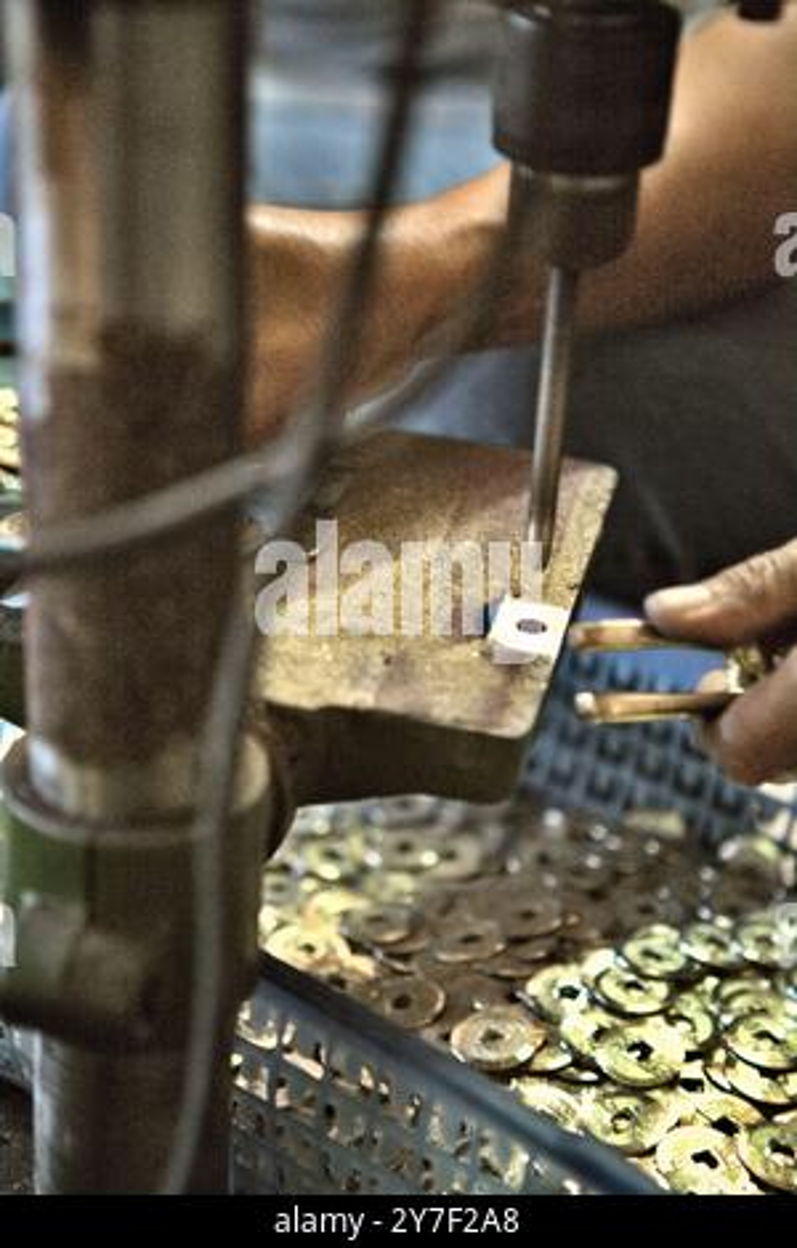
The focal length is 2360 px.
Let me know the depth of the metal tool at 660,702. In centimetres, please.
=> 68.7 centimetres
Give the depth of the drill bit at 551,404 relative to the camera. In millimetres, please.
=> 613 millimetres
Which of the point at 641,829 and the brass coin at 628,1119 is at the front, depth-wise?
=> the brass coin at 628,1119
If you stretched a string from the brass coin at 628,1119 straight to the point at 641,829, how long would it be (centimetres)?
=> 16.6 centimetres
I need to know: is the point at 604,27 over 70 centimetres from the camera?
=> nope
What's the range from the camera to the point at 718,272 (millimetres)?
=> 894 millimetres
